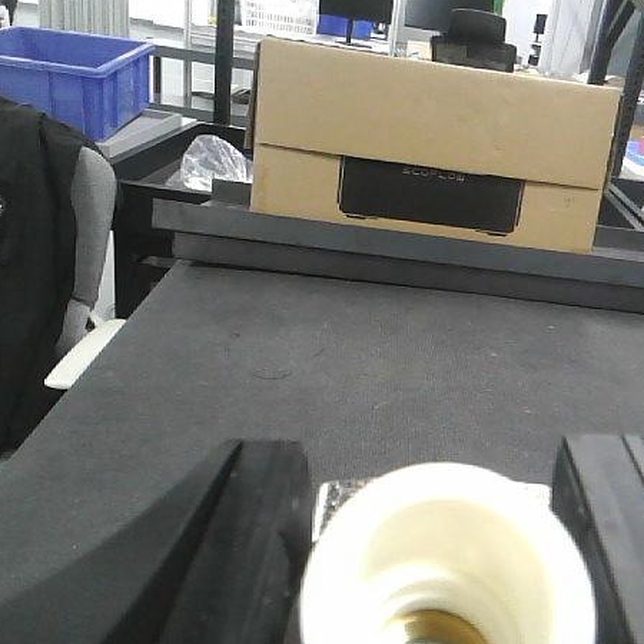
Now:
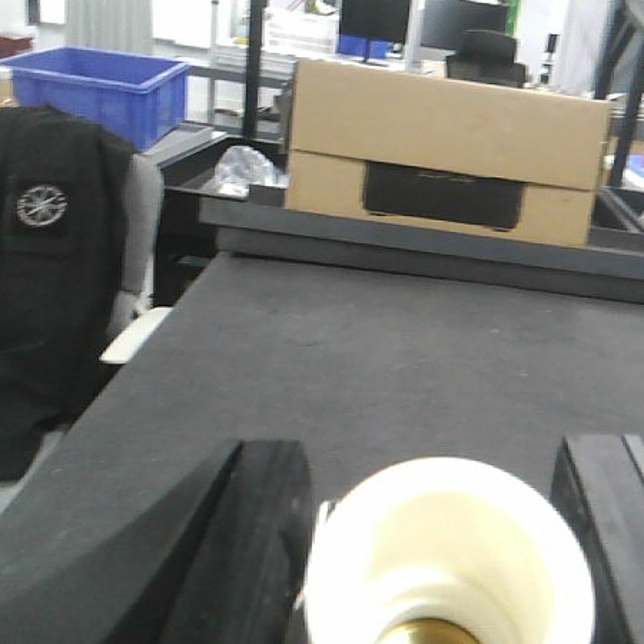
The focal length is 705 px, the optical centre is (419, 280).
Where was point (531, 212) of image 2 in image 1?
[532, 214]
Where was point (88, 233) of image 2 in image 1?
[28, 239]
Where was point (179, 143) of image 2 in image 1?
[143, 132]
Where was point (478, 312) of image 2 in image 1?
[473, 329]
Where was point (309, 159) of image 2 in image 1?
[277, 155]
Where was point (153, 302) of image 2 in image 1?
[114, 311]
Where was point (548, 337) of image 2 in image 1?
[553, 358]
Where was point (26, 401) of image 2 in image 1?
out of view
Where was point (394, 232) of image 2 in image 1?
[376, 237]
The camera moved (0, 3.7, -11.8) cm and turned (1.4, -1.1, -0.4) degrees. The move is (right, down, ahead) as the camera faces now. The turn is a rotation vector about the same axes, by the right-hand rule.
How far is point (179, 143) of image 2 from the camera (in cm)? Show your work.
In image 1: (143, 132)
Lens distortion: small
Corrected for the turn = (143, 132) rotated by (-1.4, 1.1, 0.4) degrees = (161, 149)
Disparity in x = 161 - 179 = -18 px
Pixels from centre = 161 - 419 = -258 px
Depth = (focal length × move right - pixels from centre × move ahead) / disparity = (705 × 0 - (-258) × (-11.8)) / (-18) = (0 - 3044.4) / (-18) = -3044.4 / (-18) = 169.1 cm
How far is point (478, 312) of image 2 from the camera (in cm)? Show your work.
In image 1: (473, 329)
Lens distortion: small
Corrected for the turn = (473, 329) rotated by (-1.4, 1.1, 0.4) degrees = (486, 347)
Disparity in y = 347 - 312 = 35 px
Pixels from centre = 347 - 280 = 67 px
Depth = (focal length × move down - pixels from centre × move ahead) / disparity = (705 × 3.7 - 67 × (-11.8)) / 35 = (2608.5 - (-790.6)) / 35 = 3399.1 / 35 = 97.1 cm
